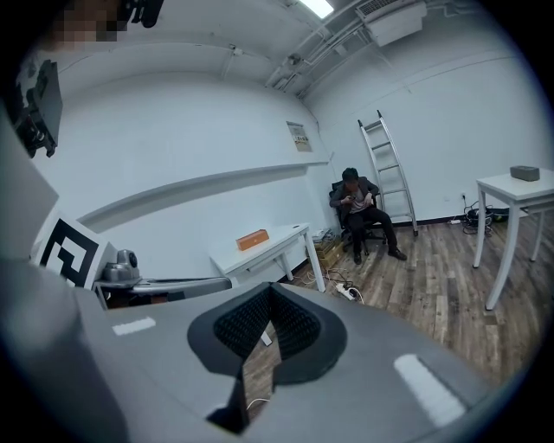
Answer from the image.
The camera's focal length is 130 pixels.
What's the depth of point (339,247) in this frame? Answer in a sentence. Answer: It's 191 centimetres away.
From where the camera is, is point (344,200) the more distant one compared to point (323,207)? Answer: No
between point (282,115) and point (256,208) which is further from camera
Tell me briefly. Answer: Farther: point (282,115)
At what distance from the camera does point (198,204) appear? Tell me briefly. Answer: About 120 centimetres from the camera.
